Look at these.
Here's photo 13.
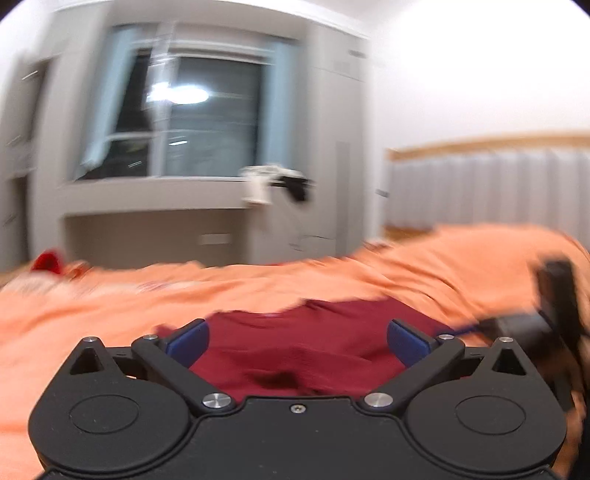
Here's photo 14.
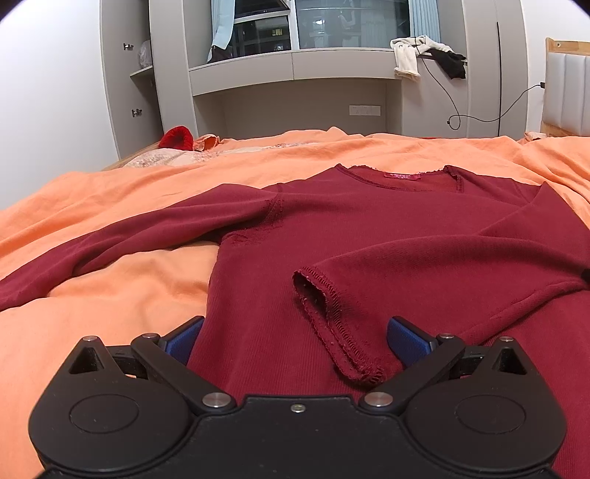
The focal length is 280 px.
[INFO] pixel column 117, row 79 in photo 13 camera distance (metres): 1.57
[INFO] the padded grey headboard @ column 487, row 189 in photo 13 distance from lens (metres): 1.12
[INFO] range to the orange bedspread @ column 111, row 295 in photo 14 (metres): 0.21
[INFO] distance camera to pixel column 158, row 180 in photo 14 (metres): 0.53
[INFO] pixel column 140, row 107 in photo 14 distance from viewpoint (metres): 1.67
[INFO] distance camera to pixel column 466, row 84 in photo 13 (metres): 1.32
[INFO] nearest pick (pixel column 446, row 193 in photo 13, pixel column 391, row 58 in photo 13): pixel column 446, row 193 in photo 13
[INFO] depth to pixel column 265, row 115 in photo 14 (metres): 2.11
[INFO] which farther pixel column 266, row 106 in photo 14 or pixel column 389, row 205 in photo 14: pixel column 266, row 106 in photo 14
